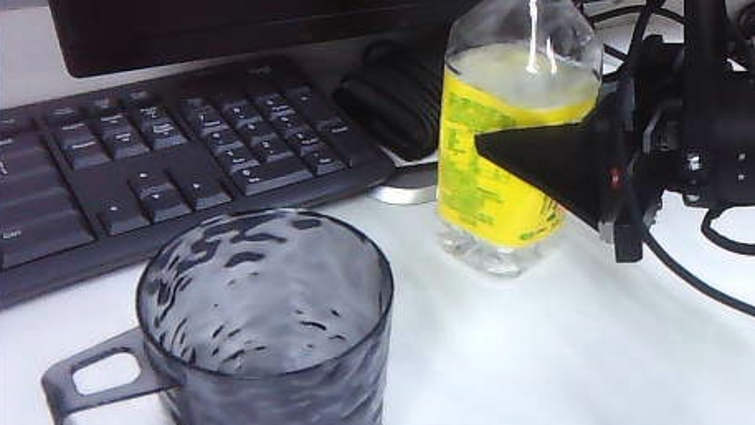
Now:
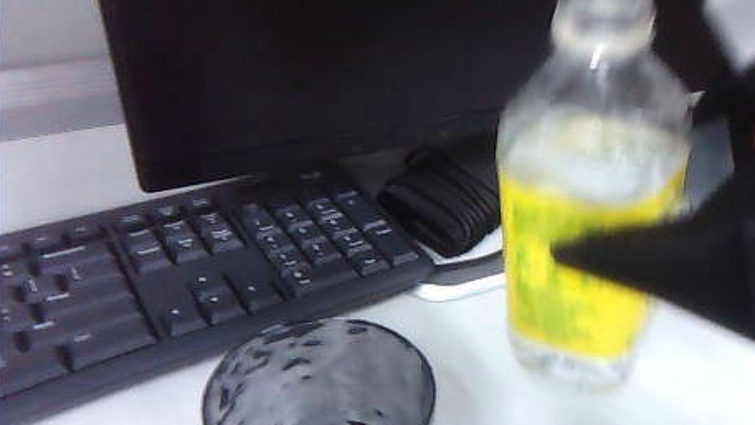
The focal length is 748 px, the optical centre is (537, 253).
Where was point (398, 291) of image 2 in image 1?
[357, 193]
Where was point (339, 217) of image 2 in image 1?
[291, 114]
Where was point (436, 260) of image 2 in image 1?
[397, 162]
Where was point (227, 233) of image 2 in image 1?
[169, 128]
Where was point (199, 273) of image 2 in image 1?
[139, 169]
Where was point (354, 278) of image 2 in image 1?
[308, 178]
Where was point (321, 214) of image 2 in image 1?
[271, 110]
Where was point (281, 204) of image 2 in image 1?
[228, 99]
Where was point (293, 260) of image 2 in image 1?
[241, 158]
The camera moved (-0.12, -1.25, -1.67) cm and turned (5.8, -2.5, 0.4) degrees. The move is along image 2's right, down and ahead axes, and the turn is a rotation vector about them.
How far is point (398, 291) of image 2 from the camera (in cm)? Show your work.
In image 1: (357, 193)
Lens distortion: small
With the camera's turn undone = (357, 193) rotated by (-5.8, 2.5, -0.4) degrees = (392, 270)
Shift in y = 270 - 291 = -21 px
Pixels from centre = 270 - 253 = 17 px
Depth = (focal length * move down - pixels from centre * move ahead) / shift = (748 * (-1.25) - 17 * (-1.67)) / (-21) = (-935 - (-28.39)) / (-21) = -906.61 / (-21) = 43.2 cm
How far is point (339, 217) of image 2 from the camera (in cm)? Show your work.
In image 1: (291, 114)
Lens distortion: small
With the camera's turn undone = (291, 114) rotated by (-5.8, 2.5, -0.4) degrees = (329, 194)
Shift in y = 194 - 217 = -23 px
Pixels from centre = 194 - 253 = -59 px
Depth = (focal length * move down - pixels from centre * move ahead) / shift = (748 * (-1.25) - (-59) * (-1.67)) / (-23) = (-935 - 98.53) / (-23) = -1033.53 / (-23) = 44.9 cm
